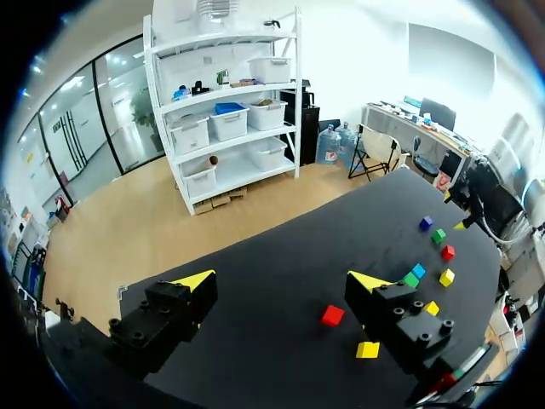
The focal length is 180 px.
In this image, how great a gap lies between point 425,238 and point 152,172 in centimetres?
288.5

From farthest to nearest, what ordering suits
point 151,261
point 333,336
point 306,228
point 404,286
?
1. point 151,261
2. point 306,228
3. point 333,336
4. point 404,286

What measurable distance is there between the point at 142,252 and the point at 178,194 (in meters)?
0.755

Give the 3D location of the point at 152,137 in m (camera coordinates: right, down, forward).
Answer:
(-2.123, -1.168, 2.234)

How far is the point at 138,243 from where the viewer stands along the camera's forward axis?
1218 millimetres

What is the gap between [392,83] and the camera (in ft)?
6.353

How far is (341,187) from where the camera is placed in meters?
1.737

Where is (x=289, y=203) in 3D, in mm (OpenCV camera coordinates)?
(84, -45, 1584)

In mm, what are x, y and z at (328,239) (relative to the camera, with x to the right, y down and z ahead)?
(116, 74, 420)

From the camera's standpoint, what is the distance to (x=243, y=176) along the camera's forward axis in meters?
1.619

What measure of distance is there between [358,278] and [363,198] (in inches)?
19.26

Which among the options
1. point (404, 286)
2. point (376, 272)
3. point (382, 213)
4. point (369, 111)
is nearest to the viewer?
point (404, 286)

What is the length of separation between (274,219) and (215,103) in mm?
1172

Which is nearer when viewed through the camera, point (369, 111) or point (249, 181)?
point (249, 181)

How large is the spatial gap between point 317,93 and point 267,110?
946mm

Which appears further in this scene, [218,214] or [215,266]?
[218,214]

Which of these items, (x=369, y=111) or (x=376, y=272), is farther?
(x=369, y=111)

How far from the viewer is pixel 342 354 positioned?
22.5cm

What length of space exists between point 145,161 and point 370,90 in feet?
12.527

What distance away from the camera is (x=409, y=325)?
0.045 meters

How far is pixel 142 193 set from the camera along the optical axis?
1.724 m

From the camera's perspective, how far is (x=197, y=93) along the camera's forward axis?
1076 millimetres

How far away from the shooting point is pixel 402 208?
0.491 m
